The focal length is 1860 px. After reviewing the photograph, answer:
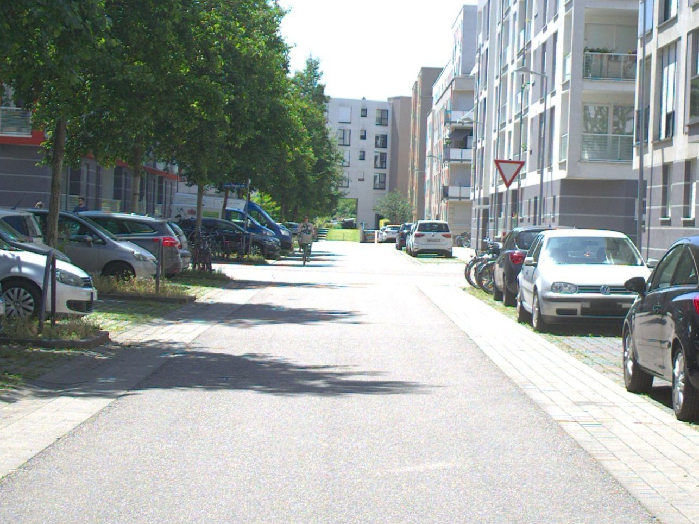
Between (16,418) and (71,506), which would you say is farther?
(16,418)

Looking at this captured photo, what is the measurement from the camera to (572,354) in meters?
21.3

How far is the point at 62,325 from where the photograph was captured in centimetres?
2152

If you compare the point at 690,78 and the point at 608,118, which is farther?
the point at 608,118

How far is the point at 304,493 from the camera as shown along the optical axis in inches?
406

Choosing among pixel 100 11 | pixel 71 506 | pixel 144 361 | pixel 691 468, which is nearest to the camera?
pixel 71 506

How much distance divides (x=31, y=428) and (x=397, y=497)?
4047mm

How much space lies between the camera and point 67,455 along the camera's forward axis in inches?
455

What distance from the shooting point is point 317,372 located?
18.5 meters

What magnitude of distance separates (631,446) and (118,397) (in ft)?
16.1

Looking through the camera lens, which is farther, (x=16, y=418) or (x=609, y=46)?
(x=609, y=46)

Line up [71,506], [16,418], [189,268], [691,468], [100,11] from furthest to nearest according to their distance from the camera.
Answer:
1. [189,268]
2. [100,11]
3. [16,418]
4. [691,468]
5. [71,506]

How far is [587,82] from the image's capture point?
63842 millimetres

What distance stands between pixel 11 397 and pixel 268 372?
3.47 meters

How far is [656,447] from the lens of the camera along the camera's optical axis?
12.6 m

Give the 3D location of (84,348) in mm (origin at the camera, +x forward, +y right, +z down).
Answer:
(20739, -2935, 961)

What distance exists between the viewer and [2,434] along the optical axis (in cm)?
1286

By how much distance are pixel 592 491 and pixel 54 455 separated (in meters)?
3.42

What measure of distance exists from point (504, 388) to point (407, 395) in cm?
123

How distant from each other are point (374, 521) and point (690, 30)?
35.3m

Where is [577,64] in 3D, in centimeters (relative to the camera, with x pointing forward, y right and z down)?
(6674, 819, -705)

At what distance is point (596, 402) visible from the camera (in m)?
15.6

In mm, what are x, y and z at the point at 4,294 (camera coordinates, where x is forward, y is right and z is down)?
(19491, -3598, 330)
